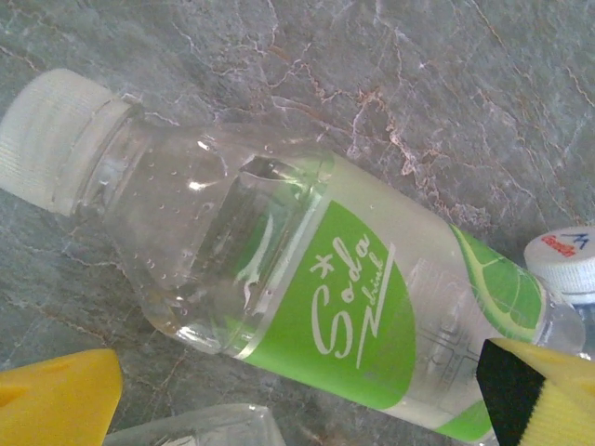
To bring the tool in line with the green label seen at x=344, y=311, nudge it right.
